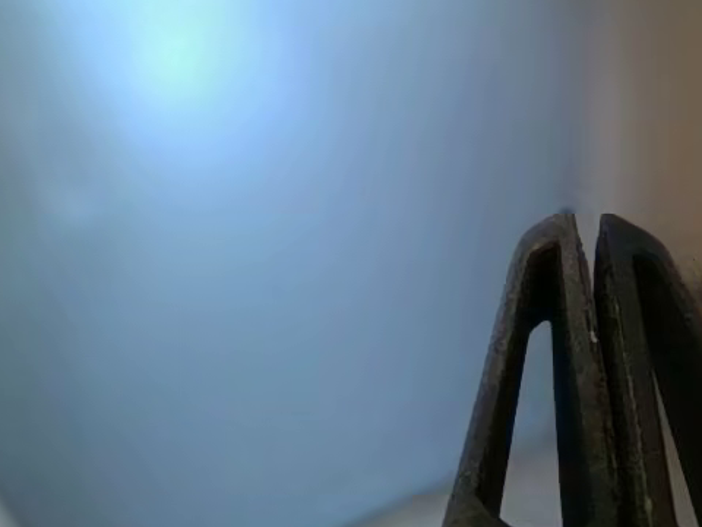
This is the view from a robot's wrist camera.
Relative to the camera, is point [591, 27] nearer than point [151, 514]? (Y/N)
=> Y
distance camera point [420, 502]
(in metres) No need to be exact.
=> Estimated at 1.14 meters.
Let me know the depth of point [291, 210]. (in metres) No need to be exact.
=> 0.80 meters, roughly.
